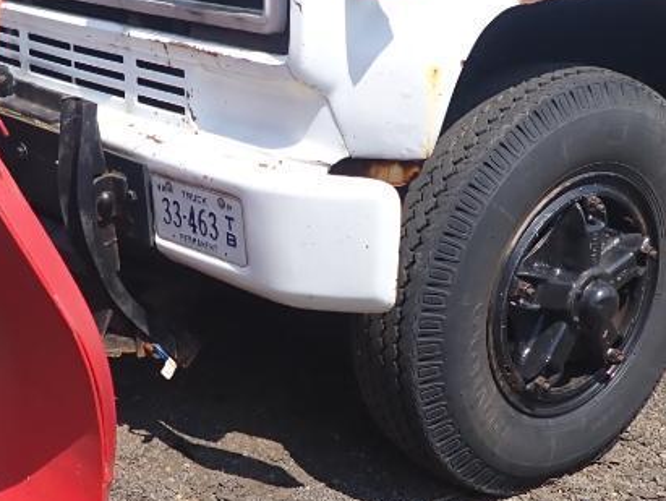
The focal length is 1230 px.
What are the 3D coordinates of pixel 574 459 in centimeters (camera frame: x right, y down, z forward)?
(65, 57, 351)

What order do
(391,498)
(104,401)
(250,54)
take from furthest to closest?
(391,498) → (250,54) → (104,401)

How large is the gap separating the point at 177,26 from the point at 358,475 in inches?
53.9

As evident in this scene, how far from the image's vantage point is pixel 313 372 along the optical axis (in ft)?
13.6

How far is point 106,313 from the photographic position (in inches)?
116

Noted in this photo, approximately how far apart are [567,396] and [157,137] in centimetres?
135

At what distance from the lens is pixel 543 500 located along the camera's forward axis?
3.49 metres

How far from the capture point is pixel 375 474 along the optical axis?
3535 millimetres

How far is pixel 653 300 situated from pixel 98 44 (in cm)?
171

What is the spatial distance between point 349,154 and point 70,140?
2.13 feet

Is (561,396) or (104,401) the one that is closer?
(104,401)

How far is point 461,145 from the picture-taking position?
9.91 ft

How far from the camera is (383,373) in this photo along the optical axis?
309 centimetres

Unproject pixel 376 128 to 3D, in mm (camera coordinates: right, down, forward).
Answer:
(96, -275, 2807)

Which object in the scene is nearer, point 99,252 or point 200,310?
point 99,252

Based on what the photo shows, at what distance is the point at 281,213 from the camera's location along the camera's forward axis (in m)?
2.71

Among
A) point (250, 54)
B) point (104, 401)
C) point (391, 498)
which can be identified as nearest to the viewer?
point (104, 401)

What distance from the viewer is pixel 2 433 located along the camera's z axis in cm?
256

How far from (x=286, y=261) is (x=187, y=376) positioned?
56.0 inches

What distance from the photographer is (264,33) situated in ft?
9.02

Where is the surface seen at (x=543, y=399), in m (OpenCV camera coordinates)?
(0.55, 0.40, 3.39)

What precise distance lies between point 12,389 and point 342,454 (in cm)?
133

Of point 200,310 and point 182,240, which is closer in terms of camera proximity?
point 182,240
